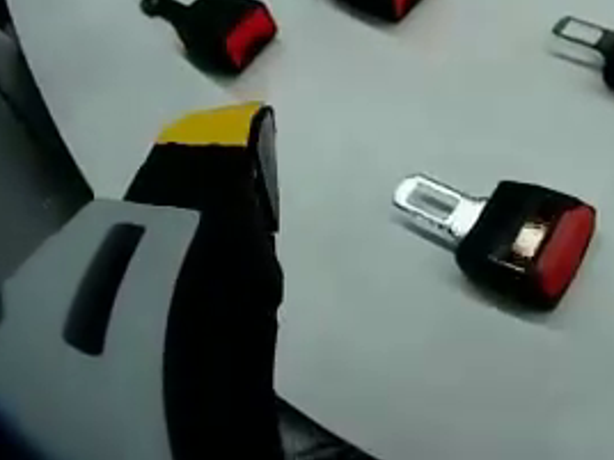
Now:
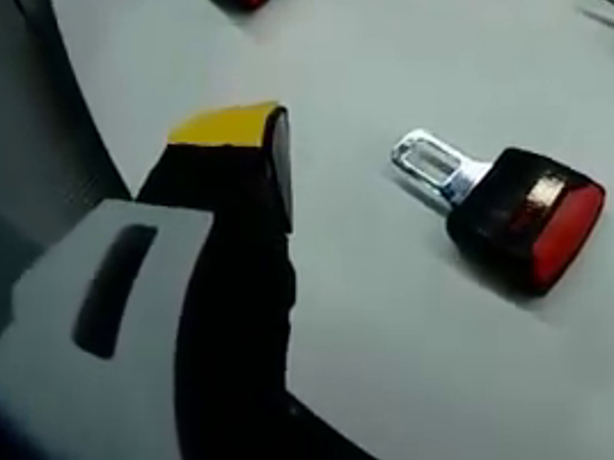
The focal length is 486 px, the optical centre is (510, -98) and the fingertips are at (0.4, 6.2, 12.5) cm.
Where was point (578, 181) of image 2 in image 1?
[571, 204]
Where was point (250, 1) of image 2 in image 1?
[234, 65]
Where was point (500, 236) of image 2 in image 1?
[507, 260]
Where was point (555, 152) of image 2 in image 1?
[545, 180]
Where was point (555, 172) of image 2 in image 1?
[549, 198]
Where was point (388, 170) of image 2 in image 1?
[393, 214]
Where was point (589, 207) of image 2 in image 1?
[584, 226]
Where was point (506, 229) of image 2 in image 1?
[511, 253]
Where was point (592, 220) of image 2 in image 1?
[587, 239]
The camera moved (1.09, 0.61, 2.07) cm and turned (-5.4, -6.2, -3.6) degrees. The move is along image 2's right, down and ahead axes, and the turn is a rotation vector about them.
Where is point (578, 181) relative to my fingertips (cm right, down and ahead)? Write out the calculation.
Match in image 1: (571, 204)
Lens distortion: too large to triangulate
Depth ~ 16.3 cm
Right of the camera ~ 2.6 cm
Down from the camera ~ 10.8 cm
From the fingertips = (right, down, depth) - fingertips = (2.6, 10.8, 16.3) - (0.4, 6.2, 12.5) = (2.2, 4.6, 3.8) cm
Between the fingers? no
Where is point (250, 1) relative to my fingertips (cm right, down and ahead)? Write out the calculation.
Match in image 1: (234, 65)
Lens distortion: too large to triangulate
Depth ~ 27.7 cm
Right of the camera ~ -16.8 cm
Down from the camera ~ 6.4 cm
From the fingertips = (right, down, depth) - fingertips = (-16.8, 6.4, 27.7) - (0.4, 6.2, 12.5) = (-17.2, 0.2, 15.2) cm
Between the fingers? no
